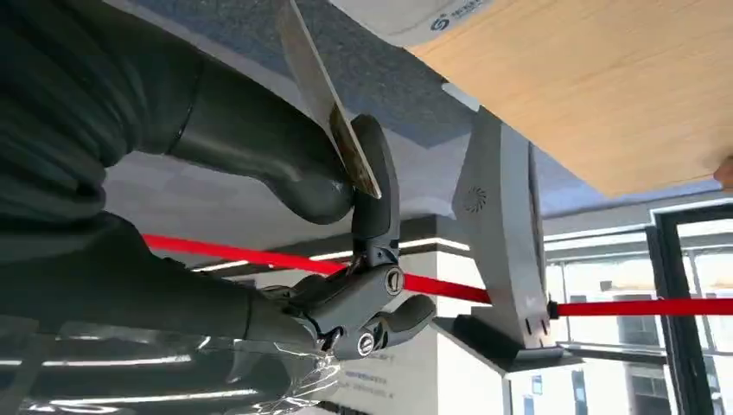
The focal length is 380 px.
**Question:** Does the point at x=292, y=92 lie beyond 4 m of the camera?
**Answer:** nope

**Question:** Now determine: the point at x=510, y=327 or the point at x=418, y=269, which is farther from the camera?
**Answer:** It's the point at x=418, y=269.

